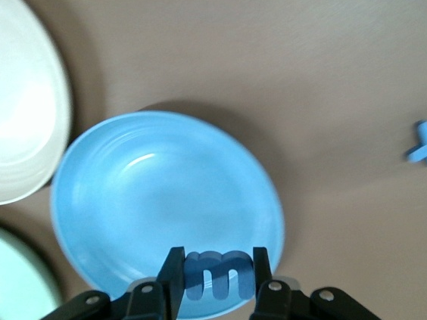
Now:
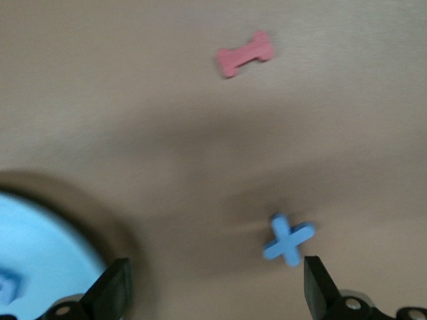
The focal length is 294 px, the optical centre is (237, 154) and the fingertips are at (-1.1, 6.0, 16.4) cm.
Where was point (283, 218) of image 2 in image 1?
out of view
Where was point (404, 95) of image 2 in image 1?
out of view
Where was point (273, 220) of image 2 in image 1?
[420, 125]
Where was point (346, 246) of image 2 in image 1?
out of view
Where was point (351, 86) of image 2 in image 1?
out of view
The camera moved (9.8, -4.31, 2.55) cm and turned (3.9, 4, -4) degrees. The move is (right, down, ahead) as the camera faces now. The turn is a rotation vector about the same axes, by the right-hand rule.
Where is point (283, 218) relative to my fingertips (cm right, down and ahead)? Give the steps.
Same point in image 1: out of view, so can't triangulate
Depth by eye ~ 19.6 cm
Right of the camera = (x - centre x) * depth / focal length = (283 - 237) * 19.6 / 294 = 3.1 cm
Down from the camera = (y - centre y) * depth / focal length = (218 - 154) * 19.6 / 294 = 4.3 cm
Offset = (right, down, depth) - fingertips = (3.1, 4.3, 19.6) - (-1.1, 6.0, 16.4) = (4.2, -1.7, 3.2) cm
Would the fingertips close on that exact spot? no
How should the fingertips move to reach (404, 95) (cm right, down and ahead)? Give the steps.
Same point in image 1: out of view, so can't triangulate
Depth by eye ~ 18.0 cm
Right of the camera = (x - centre x) * depth / focal length = (404 - 237) * 18.0 / 294 = 10.2 cm
Down from the camera = (y - centre y) * depth / focal length = (95 - 154) * 18.0 / 294 = -3.6 cm
Offset = (right, down, depth) - fingertips = (10.2, -3.6, 18.0) - (-1.1, 6.0, 16.4) = (11.3, -9.6, 1.6) cm
Would the fingertips close on that exact spot? no
